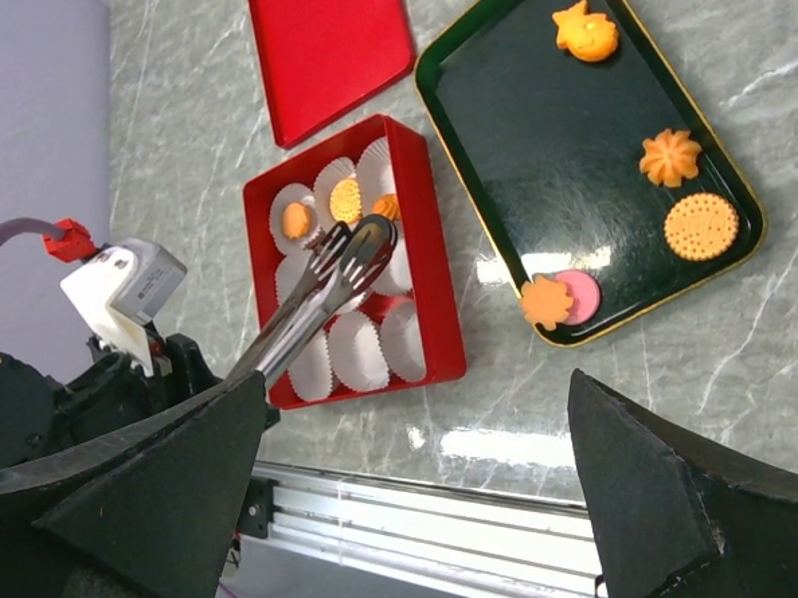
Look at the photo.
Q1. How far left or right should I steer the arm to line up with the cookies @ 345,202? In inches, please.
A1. left by 3.4

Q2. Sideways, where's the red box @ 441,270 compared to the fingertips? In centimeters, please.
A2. right by 1.2

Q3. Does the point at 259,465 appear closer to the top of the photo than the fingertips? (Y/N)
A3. N

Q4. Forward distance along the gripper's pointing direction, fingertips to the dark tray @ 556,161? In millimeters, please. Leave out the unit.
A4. 308

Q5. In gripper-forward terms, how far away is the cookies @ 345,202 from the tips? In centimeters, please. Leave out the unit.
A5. 36.2

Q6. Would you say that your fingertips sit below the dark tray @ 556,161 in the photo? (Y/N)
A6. Y

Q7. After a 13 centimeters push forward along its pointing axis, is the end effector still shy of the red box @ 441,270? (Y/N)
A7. Y

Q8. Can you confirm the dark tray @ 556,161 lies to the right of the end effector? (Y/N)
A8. Y

